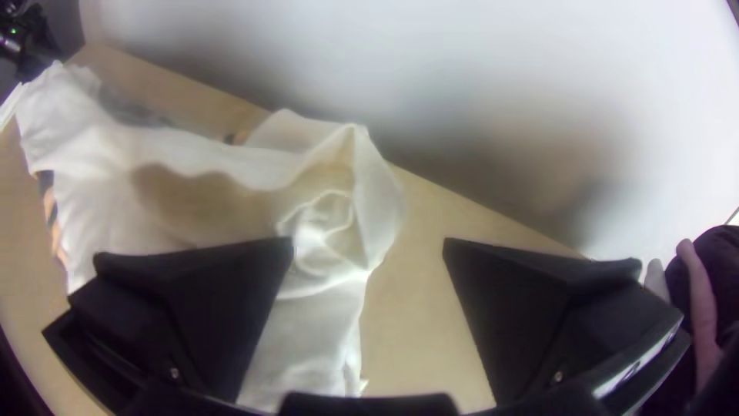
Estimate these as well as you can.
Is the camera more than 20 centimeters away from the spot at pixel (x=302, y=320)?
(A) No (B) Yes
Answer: (A) No
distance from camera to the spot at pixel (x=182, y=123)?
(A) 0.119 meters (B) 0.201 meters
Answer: (B) 0.201 meters
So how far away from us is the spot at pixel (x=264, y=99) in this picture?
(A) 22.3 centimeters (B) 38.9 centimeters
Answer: (B) 38.9 centimeters
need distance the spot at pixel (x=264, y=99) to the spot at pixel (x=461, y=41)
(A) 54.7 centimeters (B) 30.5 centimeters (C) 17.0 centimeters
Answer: (B) 30.5 centimeters
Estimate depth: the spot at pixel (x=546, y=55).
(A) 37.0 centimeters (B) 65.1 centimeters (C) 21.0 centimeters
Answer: (C) 21.0 centimeters
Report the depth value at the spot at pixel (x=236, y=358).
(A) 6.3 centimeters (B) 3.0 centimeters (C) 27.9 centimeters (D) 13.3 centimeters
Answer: (A) 6.3 centimeters
